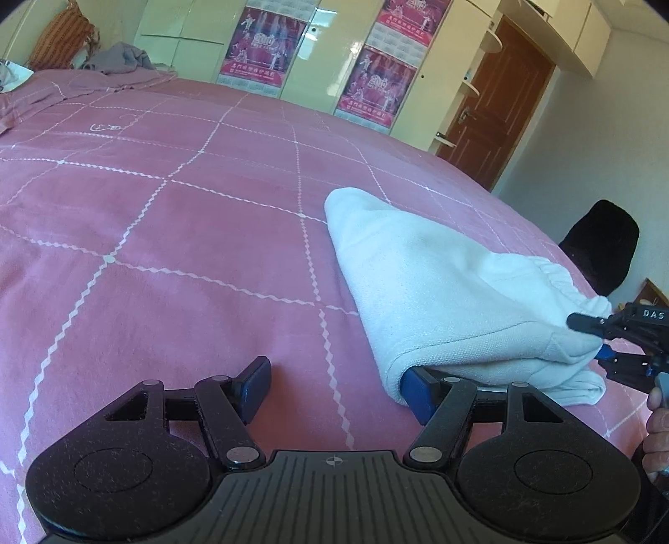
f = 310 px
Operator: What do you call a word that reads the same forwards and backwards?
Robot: A palindrome
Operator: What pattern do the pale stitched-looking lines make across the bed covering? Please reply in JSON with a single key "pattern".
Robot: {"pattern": "criss-crossing grid"}
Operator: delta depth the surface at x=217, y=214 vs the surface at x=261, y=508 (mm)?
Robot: 221
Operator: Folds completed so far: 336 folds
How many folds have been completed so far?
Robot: So far, 336 folds have been completed.
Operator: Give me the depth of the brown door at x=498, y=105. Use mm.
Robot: 2323
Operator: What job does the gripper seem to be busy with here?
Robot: Folding a white cloth
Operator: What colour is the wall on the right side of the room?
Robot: Pale grey
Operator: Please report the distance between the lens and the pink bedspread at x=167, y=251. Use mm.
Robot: 198
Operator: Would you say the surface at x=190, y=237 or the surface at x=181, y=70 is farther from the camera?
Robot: surface at x=181, y=70
